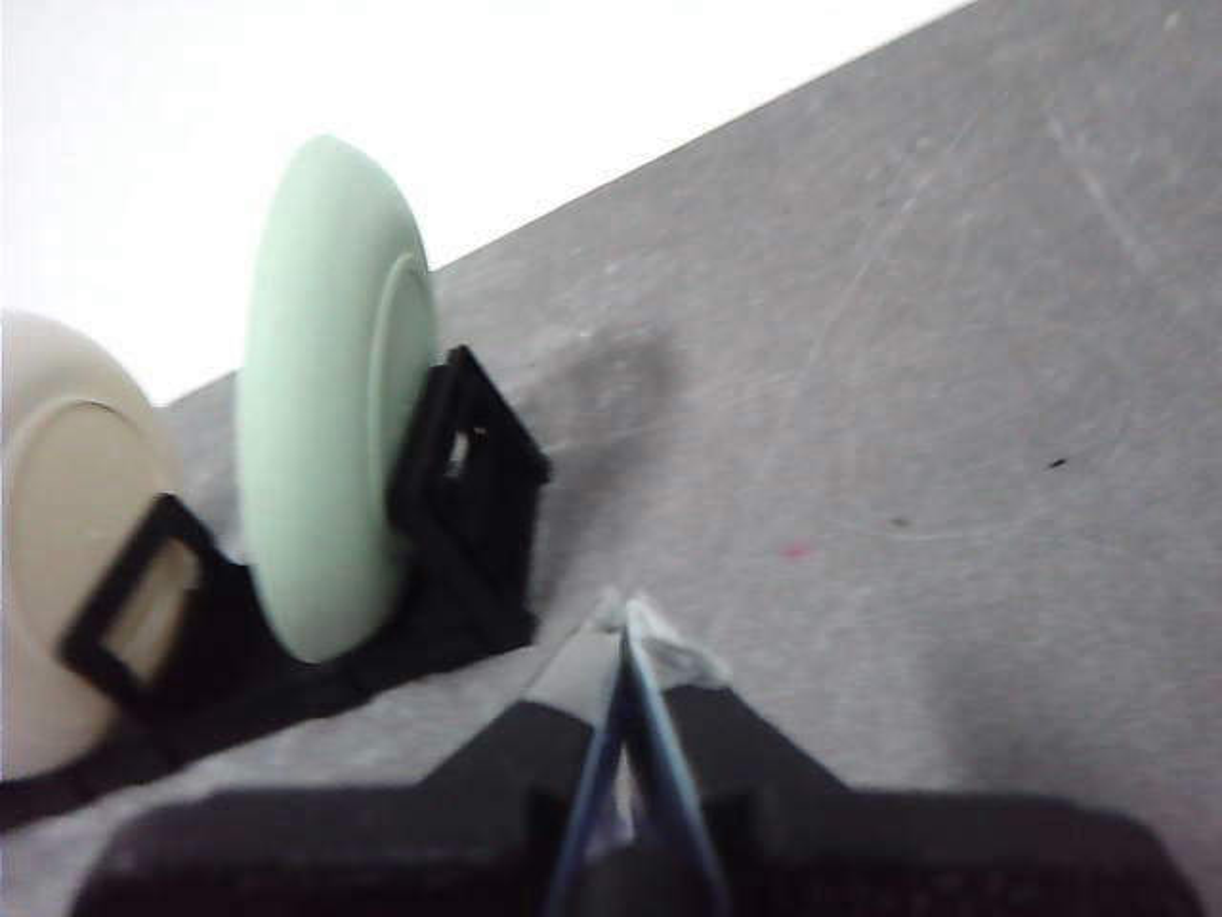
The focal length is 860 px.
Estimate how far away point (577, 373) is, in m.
0.495
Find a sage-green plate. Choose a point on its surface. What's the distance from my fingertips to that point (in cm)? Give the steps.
Where the fingertips would meet: pixel (625, 622), depth ≈ 13.4 cm
Sage-green plate: pixel (340, 335), depth ≈ 24.8 cm
Ahead = object depth - fingertip depth = 24.8 - 13.4 = 11.4 cm
Right of the fingertips ≈ -8.2 cm
Down from the fingertips ≈ -6.1 cm
Distance = √(ahead² + right² + down²) = √(11.4² + (-8.2)² + (-6.1)²) = 15.3 cm
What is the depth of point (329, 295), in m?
0.245
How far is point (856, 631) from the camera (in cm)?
26.7
